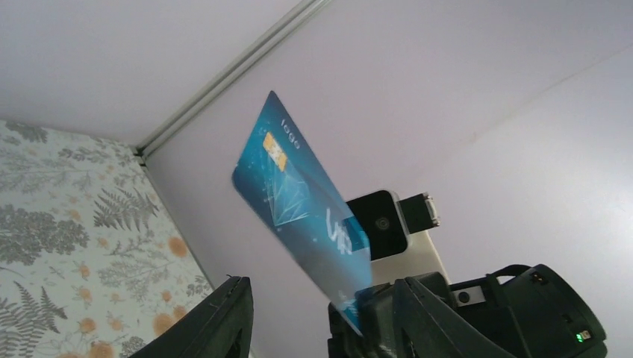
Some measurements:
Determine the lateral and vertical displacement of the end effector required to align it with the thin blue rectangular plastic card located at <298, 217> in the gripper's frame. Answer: left 0.008 metres; up 0.021 metres
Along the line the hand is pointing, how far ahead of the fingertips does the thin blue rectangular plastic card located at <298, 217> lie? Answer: 0.010 metres
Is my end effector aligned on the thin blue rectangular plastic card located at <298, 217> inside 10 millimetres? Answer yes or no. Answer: no
